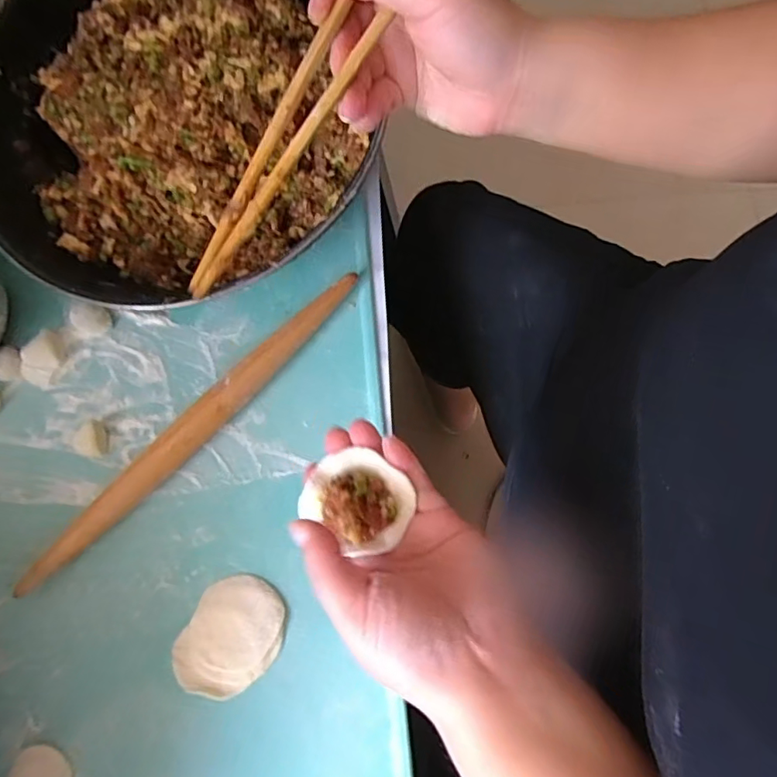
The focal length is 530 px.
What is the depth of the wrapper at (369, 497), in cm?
27.0
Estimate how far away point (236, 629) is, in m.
0.367
